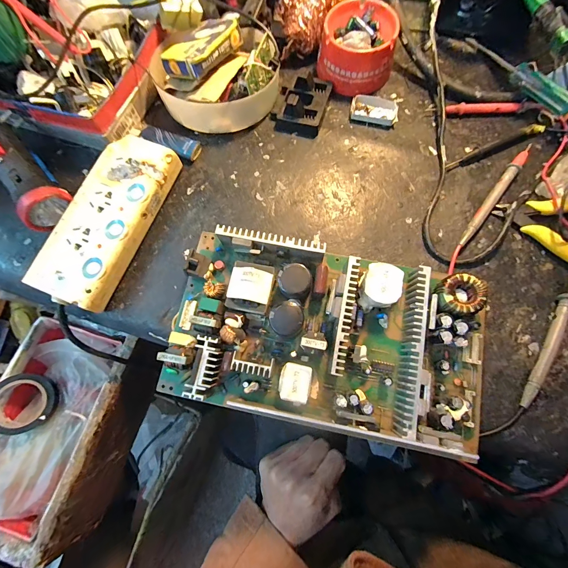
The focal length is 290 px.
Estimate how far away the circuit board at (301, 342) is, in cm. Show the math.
Endpoints: (173, 316), (482, 384)
Real size ≈ 27.5 cm
Size in pixels = √((482 - 173)² + (384 - 316)²) = 316 px
Depth = focal length × real size / size in pixels = 290 × 27.5 / 316 = 25.2 cm
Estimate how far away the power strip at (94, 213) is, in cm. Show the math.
Endpoints: (147, 140), (58, 303)
Real size ≈ 18.4 cm
Size in pixels = √((147 - 58)² + (303 - 140)²) = 186 px
Depth = focal length × real size / size in pixels = 290 × 18.4 / 186 = 28.7 cm
